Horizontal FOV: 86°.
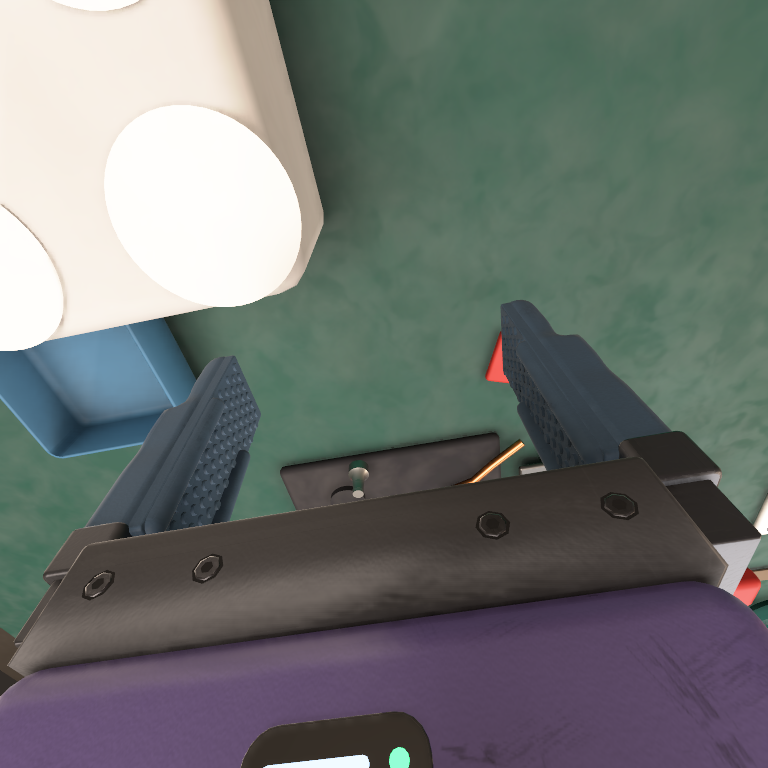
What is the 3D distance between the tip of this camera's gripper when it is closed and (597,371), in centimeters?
7.7

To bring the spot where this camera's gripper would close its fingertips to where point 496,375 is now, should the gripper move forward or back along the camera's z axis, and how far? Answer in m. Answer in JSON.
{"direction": "forward", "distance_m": 0.205}

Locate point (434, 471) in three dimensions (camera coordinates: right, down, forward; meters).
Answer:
(0.051, 0.088, 0.414)

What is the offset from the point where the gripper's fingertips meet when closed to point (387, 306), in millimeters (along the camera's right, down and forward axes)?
(7, -54, 176)

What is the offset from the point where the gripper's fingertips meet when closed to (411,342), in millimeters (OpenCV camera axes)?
(27, -27, 194)

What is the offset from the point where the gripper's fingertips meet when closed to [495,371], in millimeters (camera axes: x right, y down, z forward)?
(100, -3, 203)

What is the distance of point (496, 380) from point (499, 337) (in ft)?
0.13

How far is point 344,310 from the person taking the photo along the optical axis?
32.9cm

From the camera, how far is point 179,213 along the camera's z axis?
0.528ft

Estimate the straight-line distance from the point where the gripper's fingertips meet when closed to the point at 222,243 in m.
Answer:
0.08

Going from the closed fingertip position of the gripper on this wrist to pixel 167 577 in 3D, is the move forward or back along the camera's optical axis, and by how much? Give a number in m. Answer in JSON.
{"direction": "back", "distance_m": 0.090}

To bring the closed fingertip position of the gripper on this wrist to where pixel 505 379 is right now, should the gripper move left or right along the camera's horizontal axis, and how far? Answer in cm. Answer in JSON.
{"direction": "right", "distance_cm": 11.1}

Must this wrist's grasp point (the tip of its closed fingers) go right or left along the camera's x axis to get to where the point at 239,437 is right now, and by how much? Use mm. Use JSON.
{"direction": "left", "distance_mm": 45}

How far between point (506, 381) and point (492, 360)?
0.083 feet

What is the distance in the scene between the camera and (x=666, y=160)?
279mm

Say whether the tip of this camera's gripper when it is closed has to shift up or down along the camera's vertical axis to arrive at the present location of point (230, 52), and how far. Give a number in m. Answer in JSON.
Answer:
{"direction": "up", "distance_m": 0.105}

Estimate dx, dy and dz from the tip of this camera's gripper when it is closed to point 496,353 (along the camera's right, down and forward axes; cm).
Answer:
(9.9, -1.8, 19.4)

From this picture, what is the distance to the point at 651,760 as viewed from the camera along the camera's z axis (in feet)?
0.12

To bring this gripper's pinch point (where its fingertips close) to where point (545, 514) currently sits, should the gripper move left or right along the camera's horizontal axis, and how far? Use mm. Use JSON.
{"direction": "right", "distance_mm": 28}
